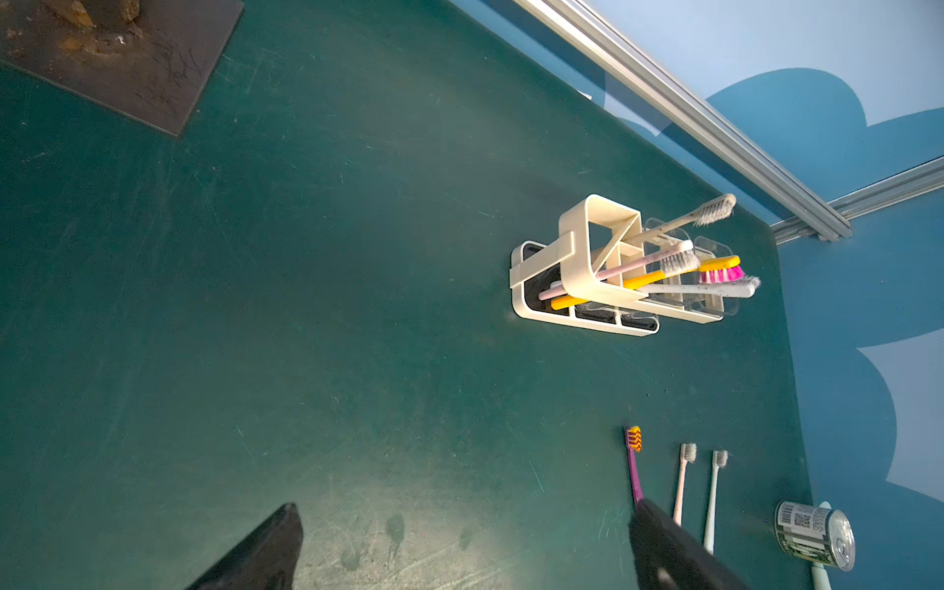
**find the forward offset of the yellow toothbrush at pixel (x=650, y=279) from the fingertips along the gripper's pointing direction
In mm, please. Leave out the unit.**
186

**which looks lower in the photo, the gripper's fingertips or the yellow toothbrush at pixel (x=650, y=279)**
the gripper's fingertips

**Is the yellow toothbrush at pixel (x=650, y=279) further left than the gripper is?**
no

